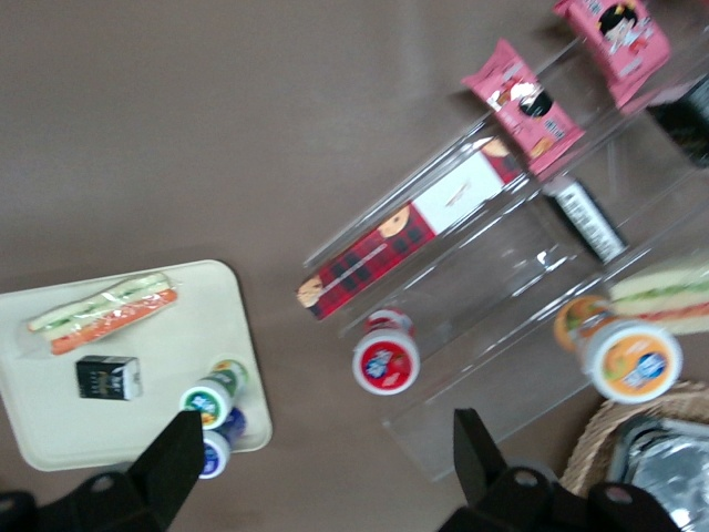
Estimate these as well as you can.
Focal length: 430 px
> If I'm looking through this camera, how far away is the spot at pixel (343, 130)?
About 0.495 m.
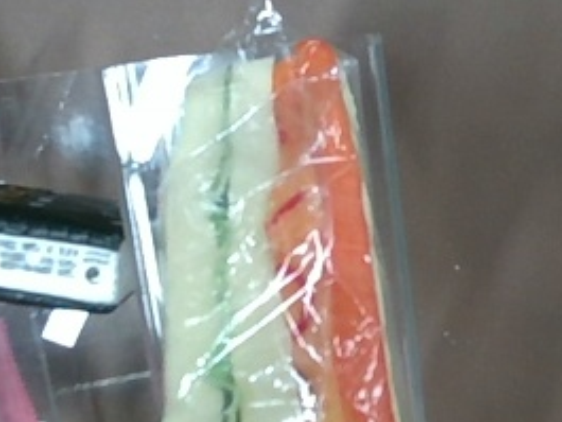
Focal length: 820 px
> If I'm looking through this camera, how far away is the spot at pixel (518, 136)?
About 0.370 m.
